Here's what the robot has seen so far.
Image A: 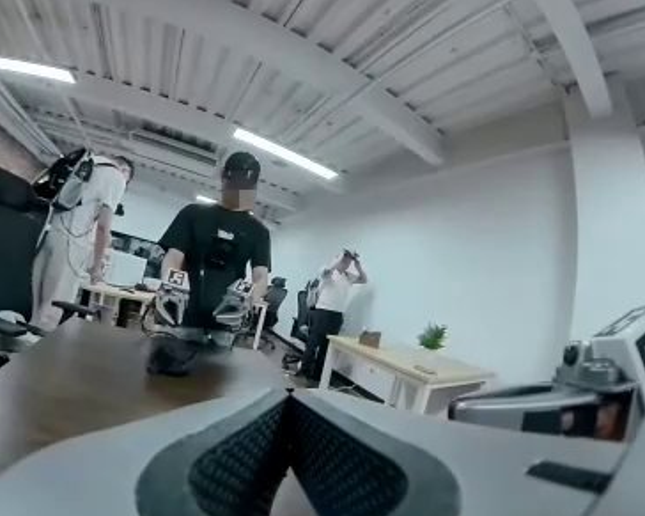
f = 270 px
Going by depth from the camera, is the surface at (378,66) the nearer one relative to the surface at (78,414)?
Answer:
No.
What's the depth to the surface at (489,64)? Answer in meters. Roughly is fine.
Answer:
1.7
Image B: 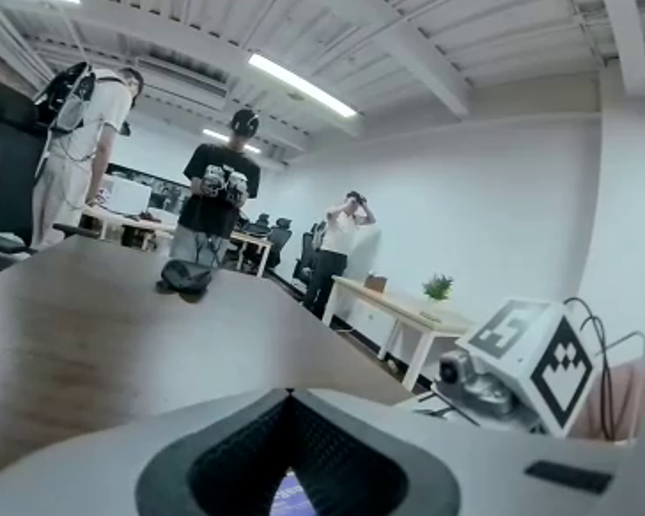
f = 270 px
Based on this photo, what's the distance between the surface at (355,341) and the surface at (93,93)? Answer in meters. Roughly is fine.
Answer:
3.2
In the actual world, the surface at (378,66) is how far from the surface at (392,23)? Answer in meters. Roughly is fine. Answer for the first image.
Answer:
0.4
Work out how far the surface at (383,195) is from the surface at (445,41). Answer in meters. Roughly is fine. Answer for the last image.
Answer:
1.8
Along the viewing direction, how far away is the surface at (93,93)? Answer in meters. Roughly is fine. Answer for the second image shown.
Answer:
1.0
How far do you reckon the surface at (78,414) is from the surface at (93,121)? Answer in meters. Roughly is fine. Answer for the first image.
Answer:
4.9
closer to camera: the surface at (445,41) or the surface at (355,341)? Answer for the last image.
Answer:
surface at (445,41)
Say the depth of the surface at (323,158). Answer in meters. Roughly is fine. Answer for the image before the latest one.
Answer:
3.7
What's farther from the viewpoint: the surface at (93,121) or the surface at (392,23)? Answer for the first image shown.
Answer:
surface at (93,121)
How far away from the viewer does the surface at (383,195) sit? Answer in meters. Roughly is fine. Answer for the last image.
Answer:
3.2
